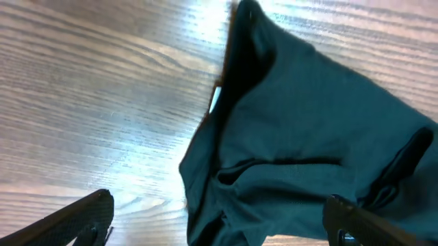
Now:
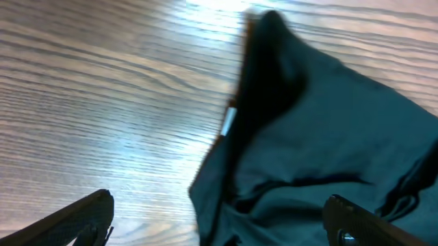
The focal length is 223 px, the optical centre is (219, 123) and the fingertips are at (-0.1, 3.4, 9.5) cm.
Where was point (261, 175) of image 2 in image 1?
[244, 152]
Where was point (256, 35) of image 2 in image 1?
[237, 22]
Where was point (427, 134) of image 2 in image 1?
[404, 126]
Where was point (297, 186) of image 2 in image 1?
[278, 165]
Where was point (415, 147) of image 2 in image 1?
[394, 138]
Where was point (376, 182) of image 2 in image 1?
[357, 168]
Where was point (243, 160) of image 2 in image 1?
[225, 133]
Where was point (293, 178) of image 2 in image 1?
[274, 157]
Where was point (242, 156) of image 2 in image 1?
[224, 129]
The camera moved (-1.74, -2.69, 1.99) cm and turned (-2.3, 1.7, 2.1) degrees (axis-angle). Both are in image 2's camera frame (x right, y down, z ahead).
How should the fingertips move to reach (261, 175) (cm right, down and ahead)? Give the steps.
In image 1: (244, 152)
Lens distortion: small
Without the rotation = (244, 152) rotated by (2.3, -1.7, -2.1) degrees = (238, 142)
Shift in y = 142 − 175 = -33 px
Pixels from centre = 142 − 123 = 19 px
Depth = (focal length × move down − pixels from centre × move ahead) / shift = (223 × (-2.69) − 19 × 1.99) / (-33) = (-599.87 − 37.81) / (-33) = -637.68 / (-33) = 19.3 cm
Right of the camera = (x − centre x) × depth / focal length = (261 − 219) × 19.3 / 223 = 3.6 cm
Down from the camera = (y − centre y) × depth / focal length = (175 − 123) × 19.3 / 223 = 4.5 cm
From the fingertips = (right, down, depth) − fingertips = (3.6, 4.5, 19.3) − (-0.1, 3.4, 9.5) = (3.7, 1.1, 9.8) cm
Between the fingers? no
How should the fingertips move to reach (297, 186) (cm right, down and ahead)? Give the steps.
In image 1: (278, 165)
Lens distortion: small
Without the rotation = (278, 165) rotated by (2.3, -1.7, -2.1) degrees = (272, 153)
Shift in y = 153 − 186 = -33 px
Pixels from centre = 153 − 123 = 30 px
Depth = (focal length × move down − pixels from centre × move ahead) / shift = (223 × (-2.69) − 30 × 1.99) / (-33) = (-599.87 − 59.7) / (-33) = -659.57 / (-33) = 20.0 cm
Right of the camera = (x − centre x) × depth / focal length = (297 − 219) × 20.0 / 223 = 7.0 cm
Down from the camera = (y − centre y) × depth / focal length = (186 − 123) × 20.0 / 223 = 5.7 cm
From the fingertips = (right, down, depth) − fingertips = (7.0, 5.7, 20.0) − (-0.1, 3.4, 9.5) = (7.1, 2.3, 10.5) cm
Between the fingers? no
